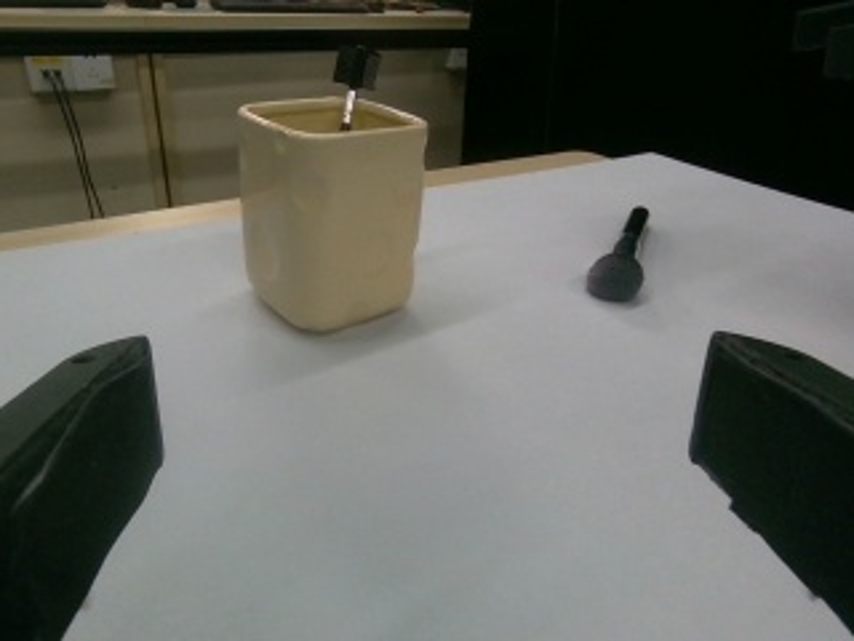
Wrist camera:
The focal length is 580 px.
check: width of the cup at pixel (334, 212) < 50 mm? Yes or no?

No

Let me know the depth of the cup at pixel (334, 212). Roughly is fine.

Approx. 279 mm

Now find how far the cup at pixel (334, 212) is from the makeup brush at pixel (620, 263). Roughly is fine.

Approx. 196 mm

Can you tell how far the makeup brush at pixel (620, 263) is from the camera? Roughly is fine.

Approx. 365 mm

